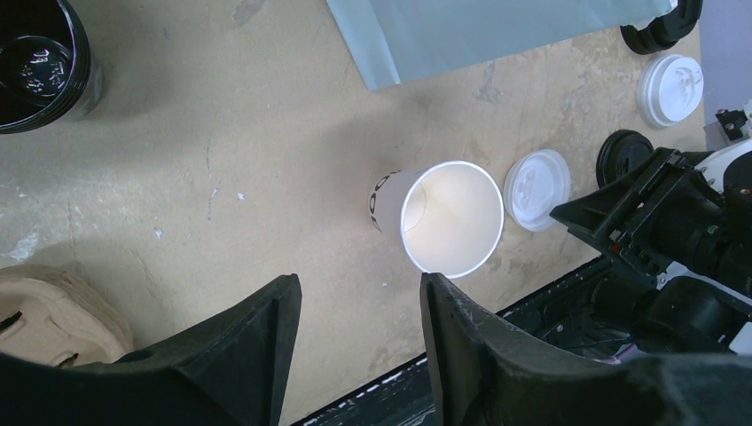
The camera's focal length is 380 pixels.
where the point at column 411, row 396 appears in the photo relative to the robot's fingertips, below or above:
Below.
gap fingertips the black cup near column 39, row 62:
27 cm.
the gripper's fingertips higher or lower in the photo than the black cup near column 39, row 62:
Lower.
